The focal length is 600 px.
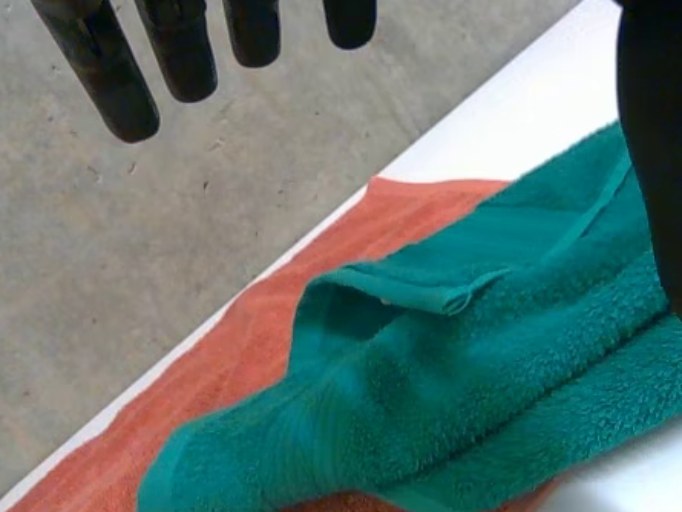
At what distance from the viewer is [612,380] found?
19.8cm

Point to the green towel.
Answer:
[489,371]

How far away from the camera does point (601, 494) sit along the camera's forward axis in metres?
0.18

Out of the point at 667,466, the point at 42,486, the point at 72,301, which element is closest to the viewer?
the point at 667,466

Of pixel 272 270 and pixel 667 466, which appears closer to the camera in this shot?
pixel 667 466

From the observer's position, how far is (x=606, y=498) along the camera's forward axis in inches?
7.12

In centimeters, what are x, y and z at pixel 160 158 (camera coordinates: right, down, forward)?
(-16.3, -8.8, 55.4)

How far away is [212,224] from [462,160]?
9.53 inches

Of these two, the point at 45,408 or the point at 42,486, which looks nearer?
the point at 42,486

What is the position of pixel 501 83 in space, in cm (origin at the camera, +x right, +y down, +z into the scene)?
(16.9, -18.1, 62.5)

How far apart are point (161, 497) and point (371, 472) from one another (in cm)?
10.6

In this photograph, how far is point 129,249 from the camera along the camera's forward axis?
0.56 meters

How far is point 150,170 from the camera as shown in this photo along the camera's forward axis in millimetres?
553

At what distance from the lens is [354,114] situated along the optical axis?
24.33 inches

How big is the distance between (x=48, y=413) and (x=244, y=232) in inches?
9.48

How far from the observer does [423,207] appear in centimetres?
43.8

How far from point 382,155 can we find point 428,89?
3.50 inches

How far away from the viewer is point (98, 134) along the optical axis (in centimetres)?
53.3
